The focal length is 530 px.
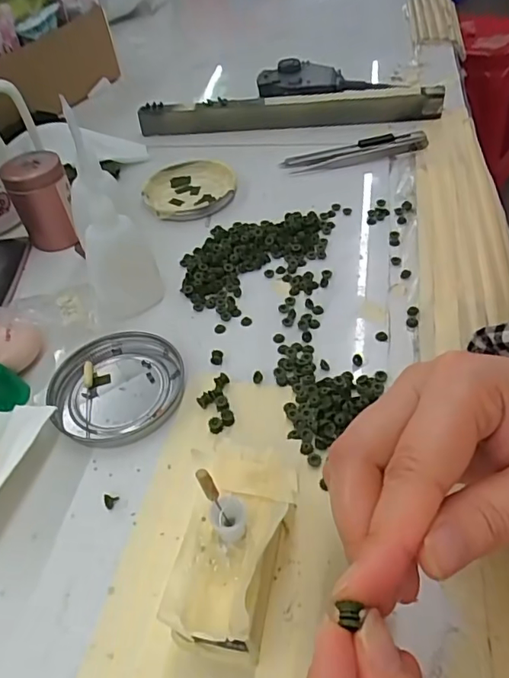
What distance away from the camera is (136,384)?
1.041 ft

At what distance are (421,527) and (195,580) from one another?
97 mm

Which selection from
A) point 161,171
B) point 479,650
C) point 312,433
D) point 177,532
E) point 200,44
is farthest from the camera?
point 200,44

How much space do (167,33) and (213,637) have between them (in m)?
0.874

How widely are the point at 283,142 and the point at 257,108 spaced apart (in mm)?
41

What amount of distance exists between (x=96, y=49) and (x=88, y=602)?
1.990 feet

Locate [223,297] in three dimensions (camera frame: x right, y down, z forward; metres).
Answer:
(-0.021, -0.028, 0.362)

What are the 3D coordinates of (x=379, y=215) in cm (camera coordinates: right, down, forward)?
(9.7, -9.6, 40.9)

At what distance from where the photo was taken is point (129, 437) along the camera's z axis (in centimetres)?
29.2

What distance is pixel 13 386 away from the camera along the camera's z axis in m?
0.312

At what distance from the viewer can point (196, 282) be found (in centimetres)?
37.1

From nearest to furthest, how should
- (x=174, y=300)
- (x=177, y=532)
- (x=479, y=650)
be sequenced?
(x=479, y=650) → (x=177, y=532) → (x=174, y=300)

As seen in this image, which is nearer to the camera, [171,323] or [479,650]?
[479,650]

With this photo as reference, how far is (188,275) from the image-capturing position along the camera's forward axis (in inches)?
14.83

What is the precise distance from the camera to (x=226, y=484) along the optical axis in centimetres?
23.1

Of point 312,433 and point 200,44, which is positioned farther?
point 200,44

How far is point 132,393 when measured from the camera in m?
0.314

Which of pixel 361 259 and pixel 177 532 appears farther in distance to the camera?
pixel 361 259

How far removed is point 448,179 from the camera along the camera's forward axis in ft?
1.379

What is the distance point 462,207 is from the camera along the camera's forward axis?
39.1 centimetres

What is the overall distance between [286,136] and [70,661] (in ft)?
1.503

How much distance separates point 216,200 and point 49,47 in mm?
298

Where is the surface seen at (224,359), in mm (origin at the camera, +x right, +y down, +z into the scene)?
(-18, 13, 323)
